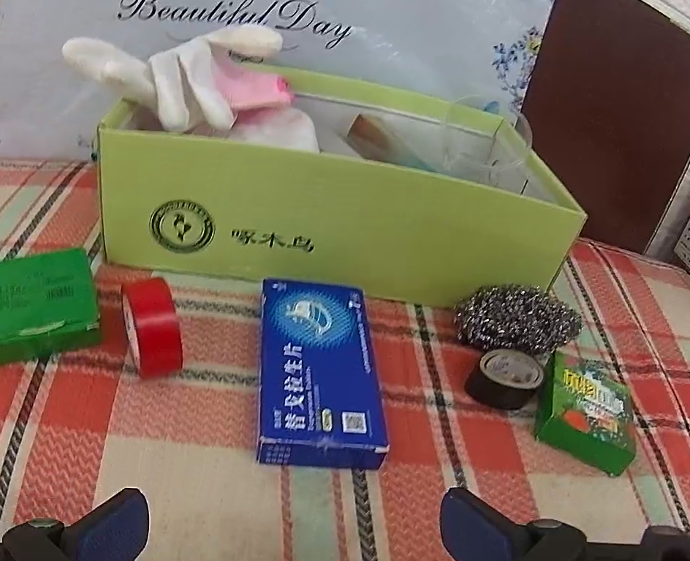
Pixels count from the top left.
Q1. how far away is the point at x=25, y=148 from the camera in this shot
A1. Relative to the camera, the point at x=25, y=148 sits at a depth of 40.2 centimeters.

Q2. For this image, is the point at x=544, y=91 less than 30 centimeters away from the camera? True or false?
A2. false

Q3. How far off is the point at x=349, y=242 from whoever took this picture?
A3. The z-distance from the camera to the point at x=349, y=242 is 30.7 centimeters.

